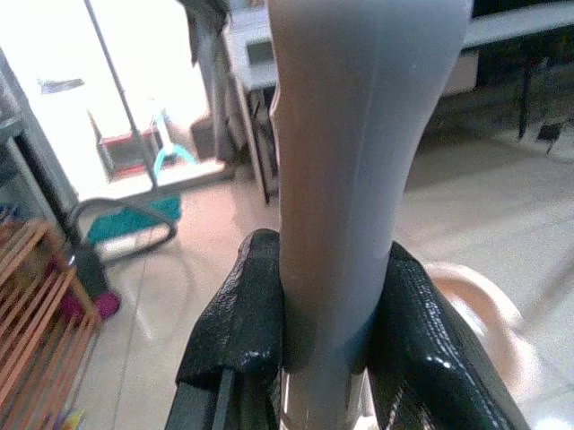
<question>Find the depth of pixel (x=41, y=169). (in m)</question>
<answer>~1.507 metres</answer>
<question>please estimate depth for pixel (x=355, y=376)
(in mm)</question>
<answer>~77 millimetres</answer>
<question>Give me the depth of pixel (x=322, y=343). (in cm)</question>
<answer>~6.8 centimetres</answer>
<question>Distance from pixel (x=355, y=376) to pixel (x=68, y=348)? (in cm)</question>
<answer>~122.6 centimetres</answer>
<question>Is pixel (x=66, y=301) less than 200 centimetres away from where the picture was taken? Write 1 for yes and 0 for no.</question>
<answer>1</answer>
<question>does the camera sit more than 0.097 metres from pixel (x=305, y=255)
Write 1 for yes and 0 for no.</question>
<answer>0</answer>
